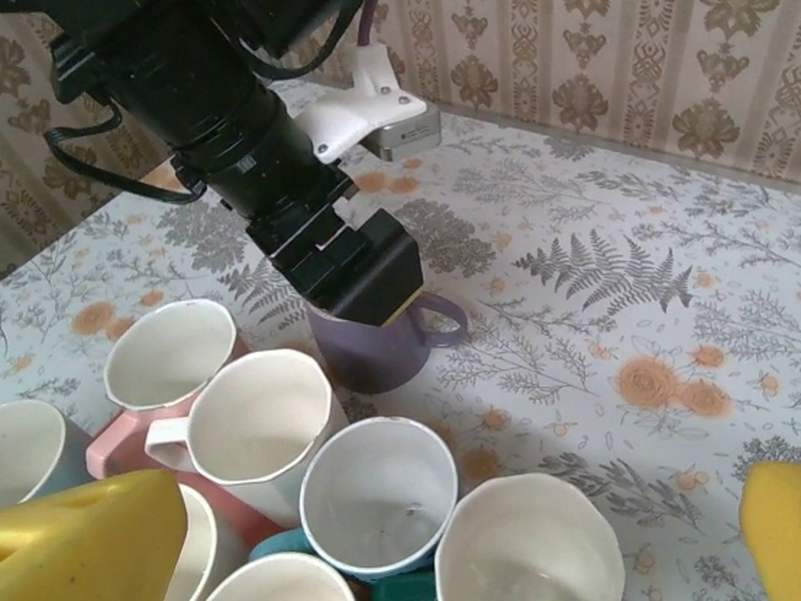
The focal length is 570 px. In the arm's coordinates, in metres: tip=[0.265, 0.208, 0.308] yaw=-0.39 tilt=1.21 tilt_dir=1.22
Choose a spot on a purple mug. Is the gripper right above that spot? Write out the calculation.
Purple mug: pixel (368, 343)
Going straight down, the gripper lands: below the image
Gap right in the image ≈ -0.087 m
Gap up in the image ≈ 0.209 m
Image right, in the arm's axes = (cos(yaw), sin(yaw)) = (cos(-0.39), sin(-0.39)) = (0.925, -0.380)
Image up, in the arm's axes = (-sin(yaw), cos(yaw)) = (0.380, 0.925)
Move = gap right * image right + gap up * image up = -0.087 * (0.925, -0.380) + 0.209 * (0.380, 0.925) = (-0.001, 0.226) m
Target = tip + move = (0.265, 0.208) + (-0.001, 0.226) = (0.264, 0.434) m
Distance to move = sqrt((-0.001)^2 + 0.226^2) = 0.226 m
Lined up (within 0.02 m)? 0.226 >= 0.02, so no
